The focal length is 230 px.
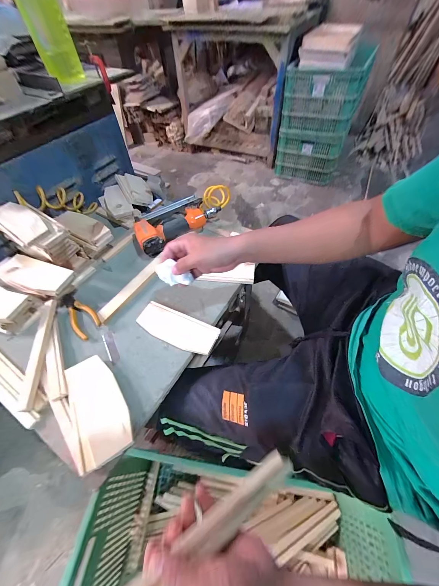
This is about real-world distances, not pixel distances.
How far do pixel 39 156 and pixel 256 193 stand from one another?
4.240 ft

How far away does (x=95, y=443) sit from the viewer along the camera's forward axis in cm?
36.8

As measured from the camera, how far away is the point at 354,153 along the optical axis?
1.766 meters

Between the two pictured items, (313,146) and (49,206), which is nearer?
(49,206)

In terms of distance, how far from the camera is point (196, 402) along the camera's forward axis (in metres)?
0.437

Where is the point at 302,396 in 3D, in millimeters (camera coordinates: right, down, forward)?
(136, 171, 372)

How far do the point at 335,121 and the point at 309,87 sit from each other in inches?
9.34

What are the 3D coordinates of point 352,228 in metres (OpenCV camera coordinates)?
(0.218, -0.105, 0.371)

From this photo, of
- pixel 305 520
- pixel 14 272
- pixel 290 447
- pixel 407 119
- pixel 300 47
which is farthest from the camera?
pixel 407 119

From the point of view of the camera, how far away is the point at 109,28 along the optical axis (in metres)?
1.545

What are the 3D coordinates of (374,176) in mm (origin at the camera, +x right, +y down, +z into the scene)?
(1149, -866, 1684)

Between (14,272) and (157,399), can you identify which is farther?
(14,272)

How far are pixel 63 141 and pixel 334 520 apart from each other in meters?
1.359

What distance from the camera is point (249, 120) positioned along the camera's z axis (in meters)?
1.530

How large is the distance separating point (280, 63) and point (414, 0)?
2.932 ft

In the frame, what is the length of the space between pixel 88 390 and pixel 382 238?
57.3 cm

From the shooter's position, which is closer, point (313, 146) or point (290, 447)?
point (290, 447)

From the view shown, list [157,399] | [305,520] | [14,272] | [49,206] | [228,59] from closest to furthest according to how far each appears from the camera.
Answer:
1. [157,399]
2. [14,272]
3. [305,520]
4. [49,206]
5. [228,59]

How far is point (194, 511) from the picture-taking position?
27.6 centimetres

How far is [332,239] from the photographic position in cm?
38.6

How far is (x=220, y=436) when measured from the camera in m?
0.404

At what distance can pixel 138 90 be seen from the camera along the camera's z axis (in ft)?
6.203

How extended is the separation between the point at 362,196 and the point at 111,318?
1.759 meters
